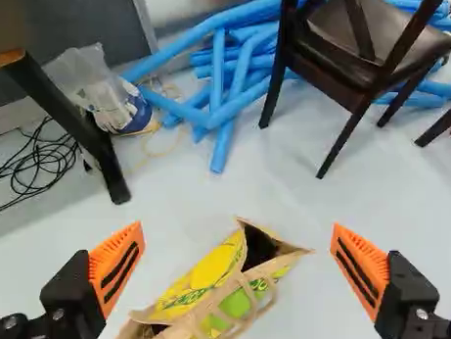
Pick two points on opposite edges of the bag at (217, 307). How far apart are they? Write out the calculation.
Actual size ≈ 24.4 cm
Edge pixels: (188, 273), (240, 334)
Size in pixels = √((240 − 188)² + (334 − 273)²) = 80 px
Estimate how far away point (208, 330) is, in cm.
64.1
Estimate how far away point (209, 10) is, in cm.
114.1
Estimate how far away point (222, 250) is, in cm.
77.4
